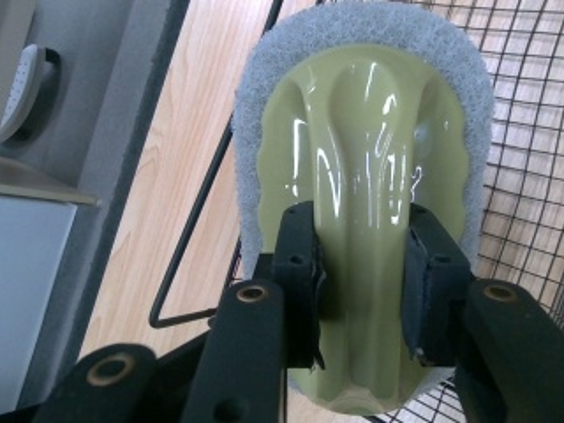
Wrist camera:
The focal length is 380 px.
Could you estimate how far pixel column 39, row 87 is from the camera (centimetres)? Maybe 164.2 cm.
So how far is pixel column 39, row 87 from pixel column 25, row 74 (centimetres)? I'd say 12.0 cm.
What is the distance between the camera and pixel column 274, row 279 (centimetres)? Roughly 7.7 cm.
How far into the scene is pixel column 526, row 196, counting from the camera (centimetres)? The depth is 19.6 cm.
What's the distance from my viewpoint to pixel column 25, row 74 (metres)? Its depth is about 1.524 m.
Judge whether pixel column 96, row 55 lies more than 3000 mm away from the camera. Nope
